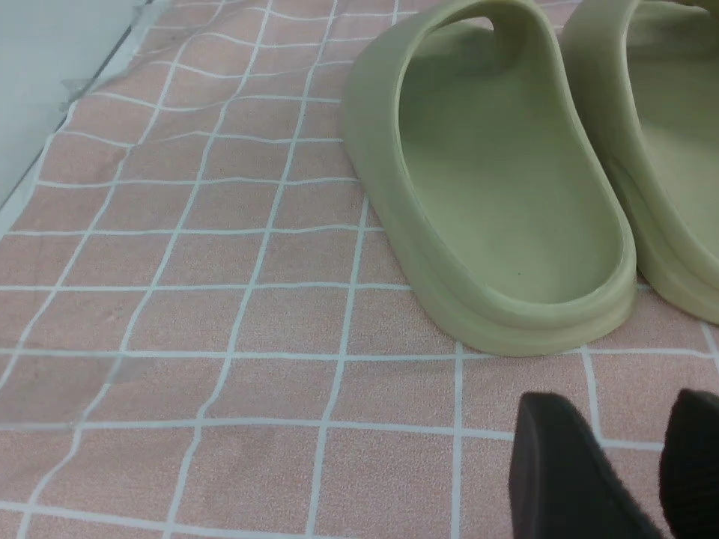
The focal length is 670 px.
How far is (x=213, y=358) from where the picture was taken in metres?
0.288

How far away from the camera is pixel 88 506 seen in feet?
0.798

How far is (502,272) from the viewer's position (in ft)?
0.911

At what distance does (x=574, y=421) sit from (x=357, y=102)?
0.280 meters

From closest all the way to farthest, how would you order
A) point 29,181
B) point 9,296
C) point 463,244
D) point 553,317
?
1. point 553,317
2. point 463,244
3. point 9,296
4. point 29,181

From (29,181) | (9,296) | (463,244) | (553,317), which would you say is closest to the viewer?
(553,317)

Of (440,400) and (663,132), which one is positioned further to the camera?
(663,132)

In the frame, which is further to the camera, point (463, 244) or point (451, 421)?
point (463, 244)

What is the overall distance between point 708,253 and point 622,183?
58 mm

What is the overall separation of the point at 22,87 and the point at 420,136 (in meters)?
0.338

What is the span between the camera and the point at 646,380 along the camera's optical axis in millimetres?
253

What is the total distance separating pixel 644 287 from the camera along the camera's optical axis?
28.6 centimetres

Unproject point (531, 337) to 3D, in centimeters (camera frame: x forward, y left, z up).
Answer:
(25.6, -6.5, -2.6)

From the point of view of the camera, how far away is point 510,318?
251 mm

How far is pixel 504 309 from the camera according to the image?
0.822ft

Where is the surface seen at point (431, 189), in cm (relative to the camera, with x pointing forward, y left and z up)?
(32.4, -3.5, 3.8)

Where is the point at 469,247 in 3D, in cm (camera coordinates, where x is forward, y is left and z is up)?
(29.0, -4.7, 0.9)

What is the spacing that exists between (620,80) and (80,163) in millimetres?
299

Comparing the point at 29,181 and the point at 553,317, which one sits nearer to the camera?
the point at 553,317

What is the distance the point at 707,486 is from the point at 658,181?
7.99 inches

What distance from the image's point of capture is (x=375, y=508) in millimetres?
231

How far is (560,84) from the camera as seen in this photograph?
315 mm

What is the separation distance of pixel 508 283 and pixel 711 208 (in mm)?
97
